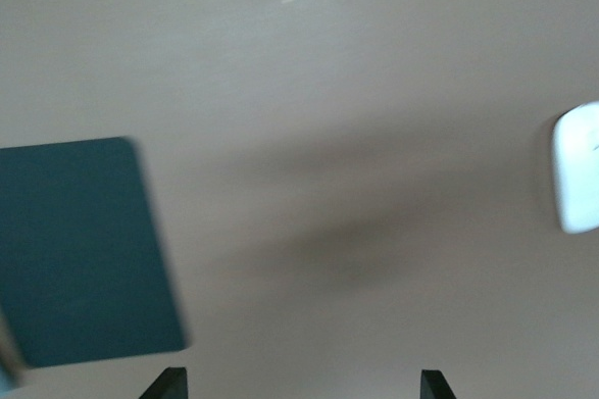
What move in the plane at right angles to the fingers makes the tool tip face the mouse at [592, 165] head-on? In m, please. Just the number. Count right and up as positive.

0.233, 0.101

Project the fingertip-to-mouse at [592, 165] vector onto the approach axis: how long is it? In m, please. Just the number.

0.178

